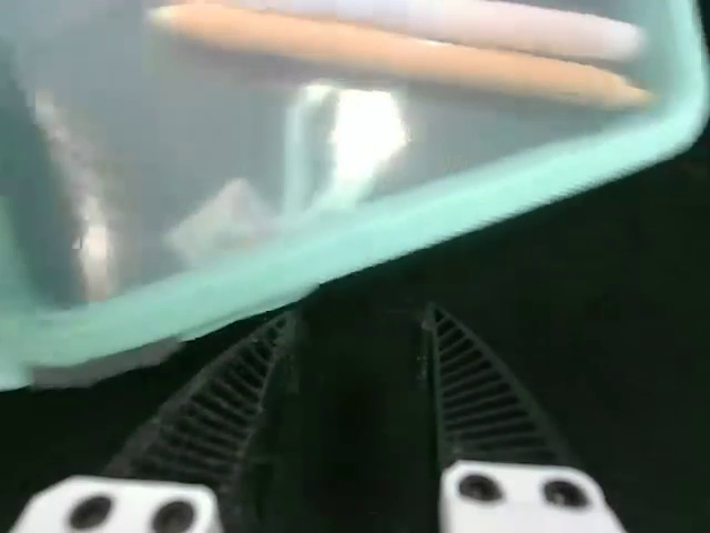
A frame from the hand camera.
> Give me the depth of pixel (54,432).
140 millimeters
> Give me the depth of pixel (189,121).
146 millimeters
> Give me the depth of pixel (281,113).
151 millimeters
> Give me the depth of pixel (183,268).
146 millimeters
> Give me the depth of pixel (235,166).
149 millimeters
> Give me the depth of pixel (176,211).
146 millimeters
